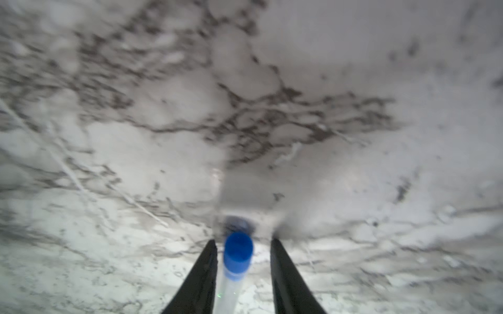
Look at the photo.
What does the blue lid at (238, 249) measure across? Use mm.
15 mm
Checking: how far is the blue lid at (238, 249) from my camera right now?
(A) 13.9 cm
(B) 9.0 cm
(B) 9.0 cm
